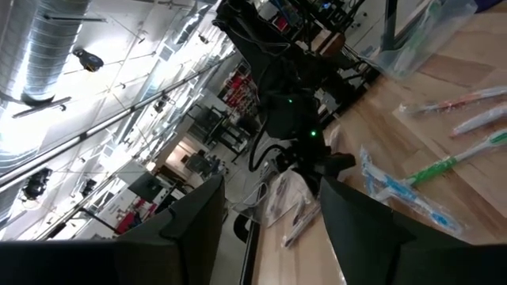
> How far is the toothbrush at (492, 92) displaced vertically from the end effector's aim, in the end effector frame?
up by 0.3 inches
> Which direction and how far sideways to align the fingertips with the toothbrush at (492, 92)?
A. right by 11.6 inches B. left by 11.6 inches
A. right by 11.6 inches
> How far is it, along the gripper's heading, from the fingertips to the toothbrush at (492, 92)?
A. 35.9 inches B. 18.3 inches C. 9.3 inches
C. 9.3 inches
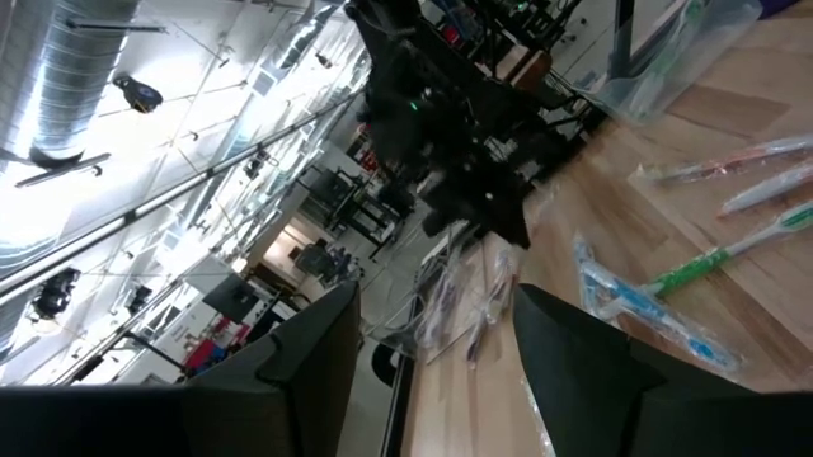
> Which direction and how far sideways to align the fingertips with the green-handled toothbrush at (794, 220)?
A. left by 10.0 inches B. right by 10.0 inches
B. right by 10.0 inches
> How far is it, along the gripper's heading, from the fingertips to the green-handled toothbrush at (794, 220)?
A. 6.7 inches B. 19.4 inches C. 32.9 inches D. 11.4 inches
A. 6.7 inches
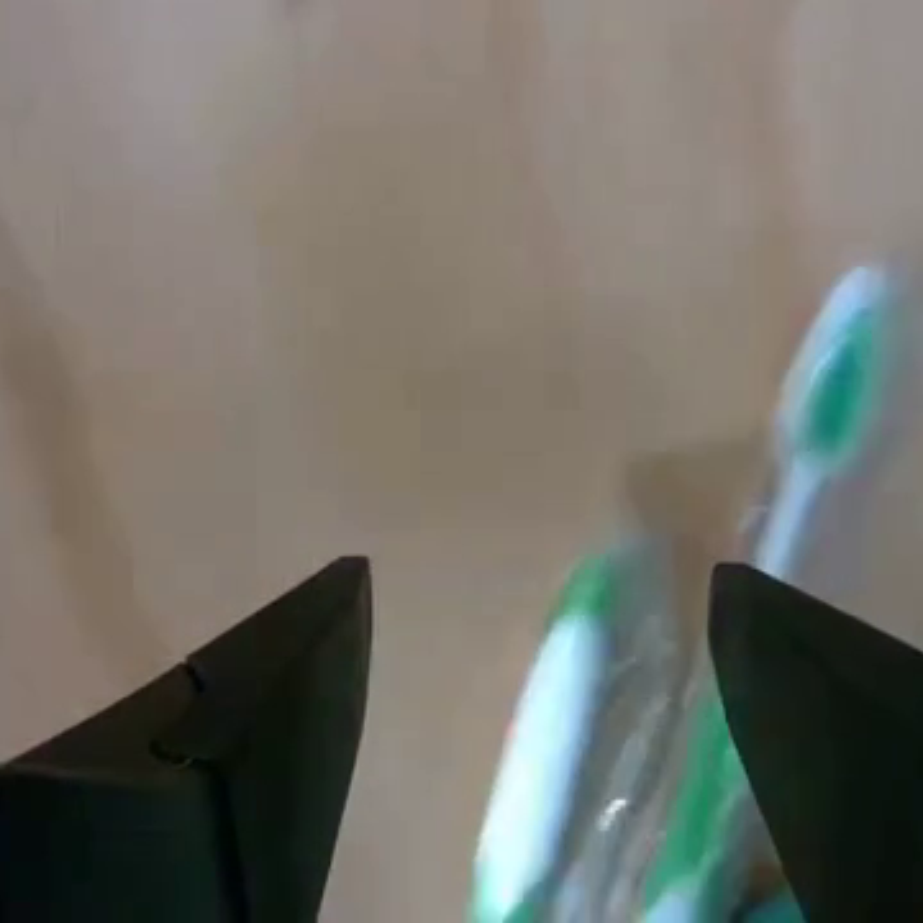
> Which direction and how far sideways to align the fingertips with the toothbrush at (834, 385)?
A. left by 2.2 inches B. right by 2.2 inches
B. right by 2.2 inches
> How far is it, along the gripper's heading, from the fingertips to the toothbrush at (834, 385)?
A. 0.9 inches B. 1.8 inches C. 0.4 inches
B. 1.8 inches
